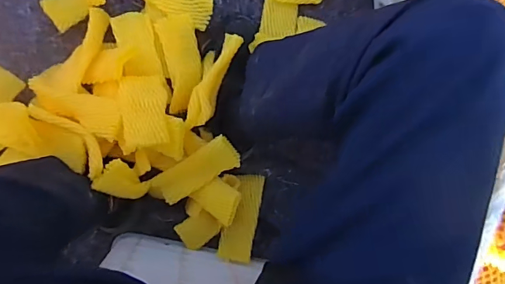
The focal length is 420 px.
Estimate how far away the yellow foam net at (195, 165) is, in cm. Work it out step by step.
Opposite edges: (158, 195), (233, 147)
Physical size ≈ 15.6 cm
Size in the image = √((233 - 158)² + (195 - 147)²) = 89 px
Distance from the camera = focal length · physical size / size in the image = 420 · 15.6 / 89 = 73.6 cm
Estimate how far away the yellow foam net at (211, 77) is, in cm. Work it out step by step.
Opposite edges: (230, 34), (190, 128)
Physical size ≈ 17.2 cm
Size in the image = √((230 - 190)² + (128 - 34)²) = 102 px
Distance from the camera = focal length · physical size / size in the image = 420 · 17.2 / 102 = 70.8 cm
